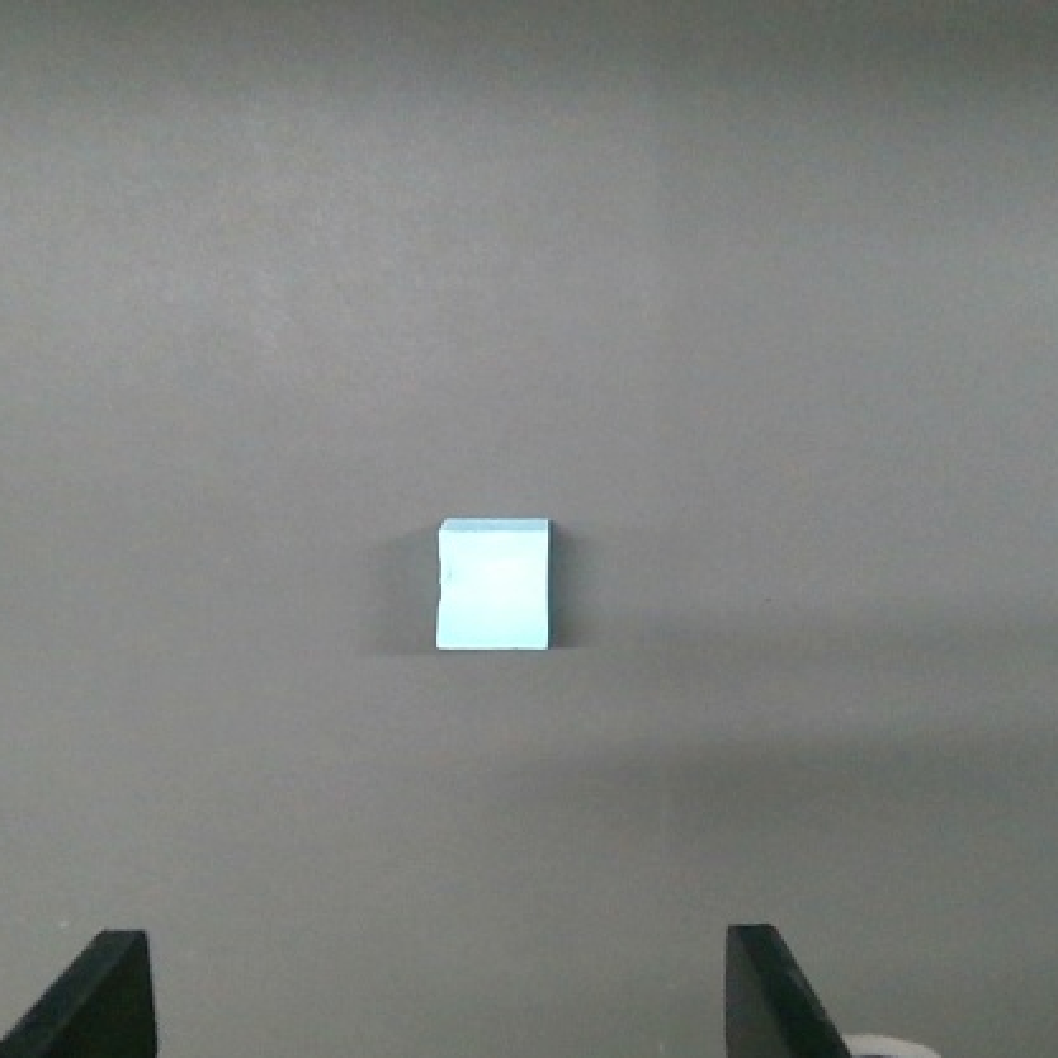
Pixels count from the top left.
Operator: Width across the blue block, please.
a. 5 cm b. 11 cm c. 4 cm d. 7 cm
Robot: a
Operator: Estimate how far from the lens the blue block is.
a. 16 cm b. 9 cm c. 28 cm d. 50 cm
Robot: d
